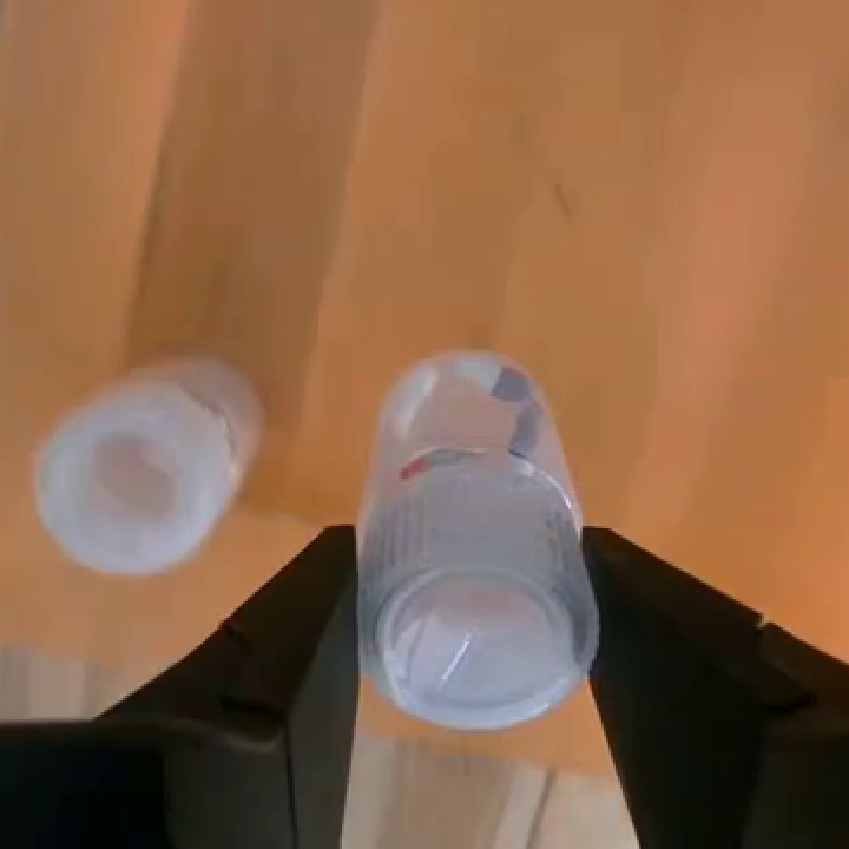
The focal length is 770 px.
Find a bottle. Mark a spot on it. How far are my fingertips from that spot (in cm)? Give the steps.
Where the fingertips would meet: pixel (478, 557), depth ~ 10.9 cm
Bottle: pixel (475, 590), depth ~ 9.6 cm
Forward = object depth - fingertip depth = 9.6 - 10.9 = -1.3 cm
Right of the fingertips ~ -0.2 cm
Down from the fingertips ~ 0.2 cm
Distance = sqrt(forward**2 + right**2 + down**2) = sqrt((-1.3)**2 + (-0.2)**2 + 0.2**2) = 1.3 cm
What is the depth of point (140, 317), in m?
0.186
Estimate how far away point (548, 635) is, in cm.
9.7
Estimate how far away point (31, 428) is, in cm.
19.0
